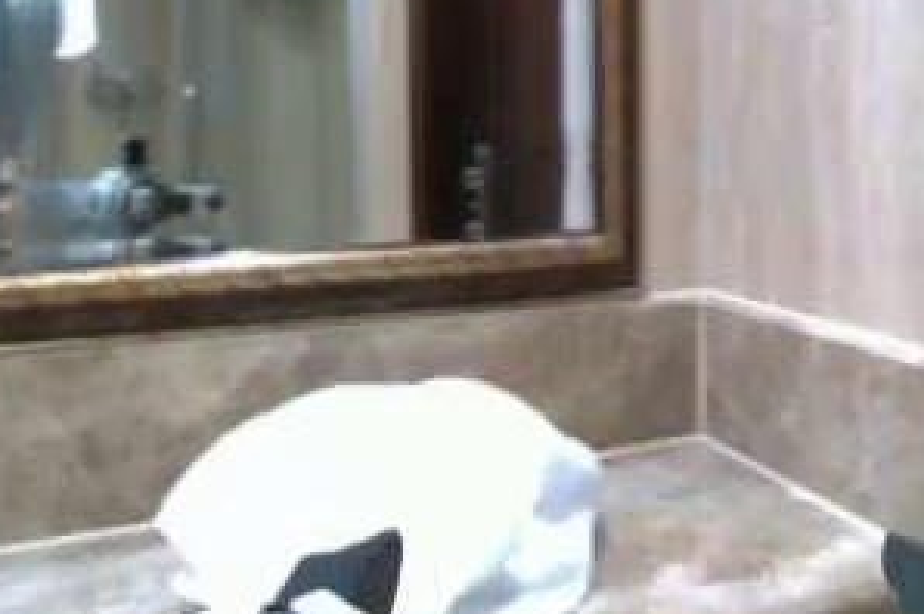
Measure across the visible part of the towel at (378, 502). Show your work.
True span ≈ 26.7 cm
Edges: (199, 459), (591, 553)
Span in the image = sqrt((591 - 199)^2 + (553 - 459)^2) = 403 px
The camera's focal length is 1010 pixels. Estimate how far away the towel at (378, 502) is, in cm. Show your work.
Depth = focal length * true span / span in the image = 1010 * 26.7 / 403 = 66.9 cm
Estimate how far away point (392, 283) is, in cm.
89.7
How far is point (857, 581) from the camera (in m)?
0.707
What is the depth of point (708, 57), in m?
1.035
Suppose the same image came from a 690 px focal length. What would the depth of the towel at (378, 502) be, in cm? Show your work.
Depth = focal length * true span / span in the image = 690 * 26.7 / 403 = 45.7 cm
